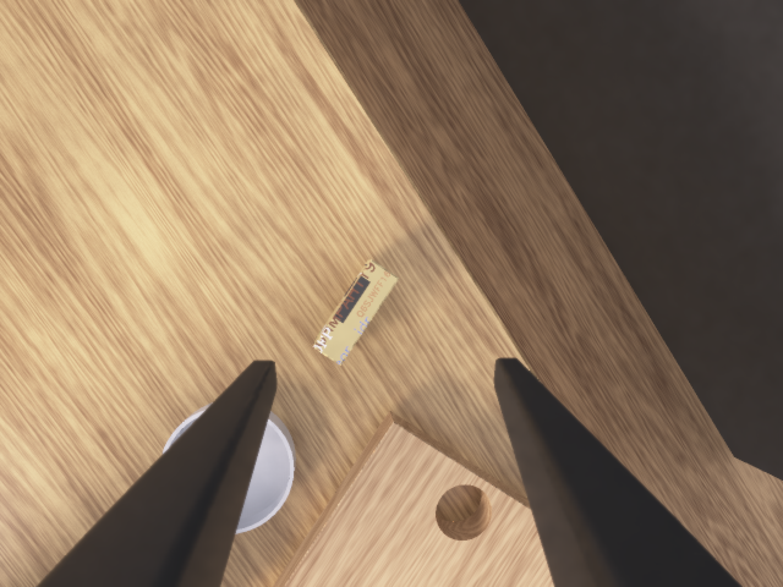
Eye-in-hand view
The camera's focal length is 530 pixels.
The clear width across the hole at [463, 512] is 0.031 m.
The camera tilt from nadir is 7 degrees.
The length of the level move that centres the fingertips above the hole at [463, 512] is 0.115 m.
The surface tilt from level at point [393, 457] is 0 degrees.
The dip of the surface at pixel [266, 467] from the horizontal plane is 0 degrees.
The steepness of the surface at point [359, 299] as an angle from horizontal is 0 degrees.
